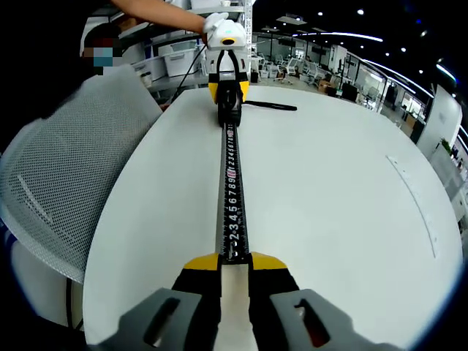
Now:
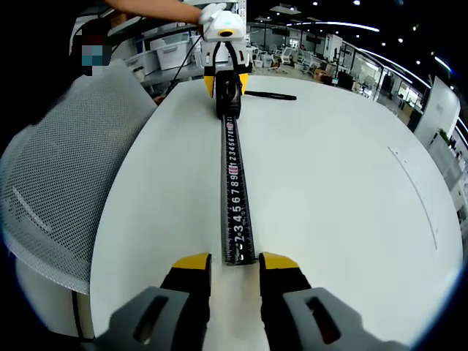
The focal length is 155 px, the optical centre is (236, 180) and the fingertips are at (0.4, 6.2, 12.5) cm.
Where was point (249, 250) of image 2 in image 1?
[243, 247]
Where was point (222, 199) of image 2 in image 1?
[220, 199]
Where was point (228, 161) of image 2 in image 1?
[227, 165]
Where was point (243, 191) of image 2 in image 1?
[240, 193]
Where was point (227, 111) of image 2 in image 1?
[228, 119]
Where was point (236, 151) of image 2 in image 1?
[235, 156]
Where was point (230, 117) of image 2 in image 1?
[231, 125]
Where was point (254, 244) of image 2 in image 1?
[249, 241]
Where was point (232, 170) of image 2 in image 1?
[231, 174]
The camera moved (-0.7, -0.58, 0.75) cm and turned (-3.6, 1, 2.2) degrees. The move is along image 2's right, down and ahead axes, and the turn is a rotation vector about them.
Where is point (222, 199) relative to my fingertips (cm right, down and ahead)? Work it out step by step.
Same point in image 1: (220, 199)
Lens distortion: small
Corrected for the turn = (220, 199) rotated by (3.6, -1, -2.2) degrees = (218, 190)
Parallax in y = 190 - 199 = -9 px, too small to triangulate
Estimated depth ≈ 16.7 cm
Right of the camera = (x - centre x) * depth / focal length = (222 - 236) * 16.7 / 155 = -1.5 cm
Down from the camera = (y - centre y) * depth / focal length = (199 - 180) * 16.7 / 155 = 2.0 cm
From the fingertips = (right, down, depth) - fingertips = (-1.5, 2.0, 16.7) - (0.4, 6.2, 12.5) = (-1.9, -4.2, 4.2) cm
Between the fingers? no
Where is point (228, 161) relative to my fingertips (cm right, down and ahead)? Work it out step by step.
Same point in image 1: (227, 165)
Lens distortion: small
Corrected for the turn = (227, 165) rotated by (3.6, -1, -2.2) degrees = (223, 155)
Parallax in y = 155 - 161 = -6 px, too small to triangulate
Estimated depth ≈ 19.1 cm
Right of the camera = (x - centre x) * depth / focal length = (228 - 236) * 19.1 / 155 = -1.0 cm
Down from the camera = (y - centre y) * depth / focal length = (161 - 180) * 19.1 / 155 = -2.3 cm
From the fingertips = (right, down, depth) - fingertips = (-1.0, -2.3, 19.1) - (0.4, 6.2, 12.5) = (-1.4, -8.5, 6.6) cm
Between the fingers? no
